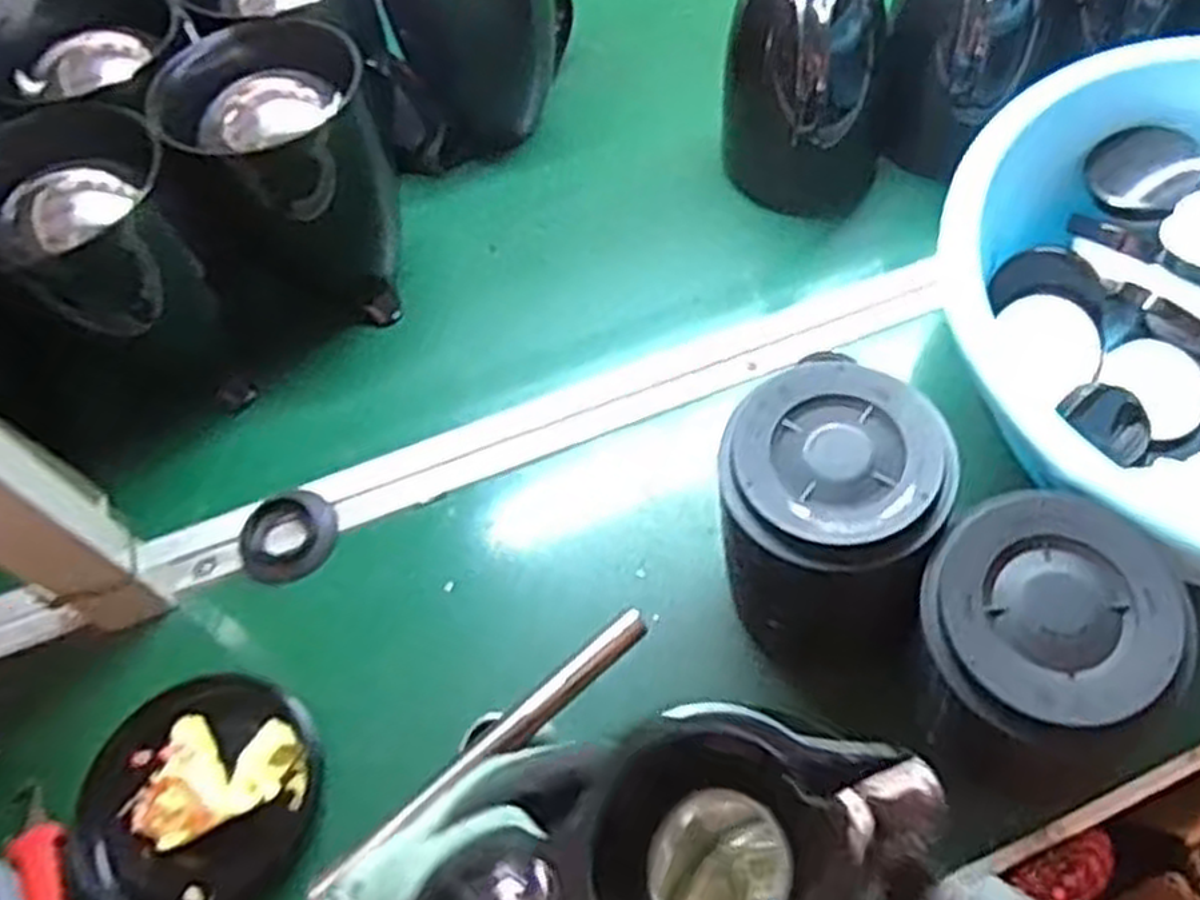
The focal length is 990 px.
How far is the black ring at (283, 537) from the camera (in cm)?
60.5
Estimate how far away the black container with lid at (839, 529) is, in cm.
54.9
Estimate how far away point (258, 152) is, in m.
0.604
